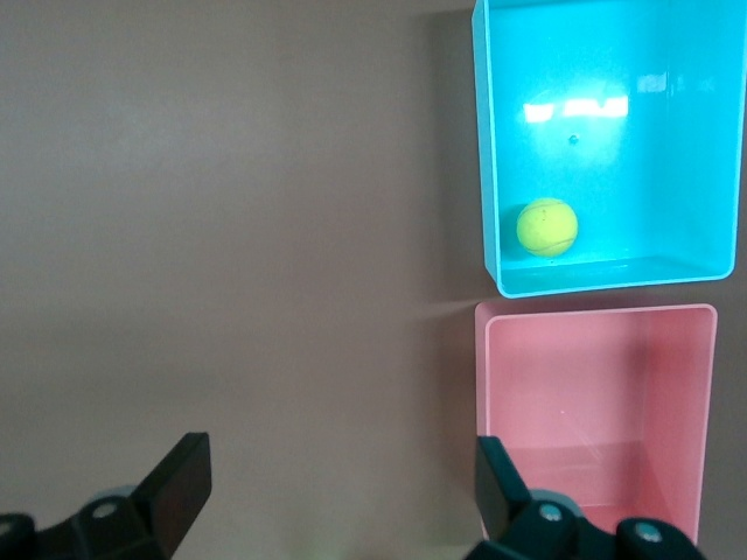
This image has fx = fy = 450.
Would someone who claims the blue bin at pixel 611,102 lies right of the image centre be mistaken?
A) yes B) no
B
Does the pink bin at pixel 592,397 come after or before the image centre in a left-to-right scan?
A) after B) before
A
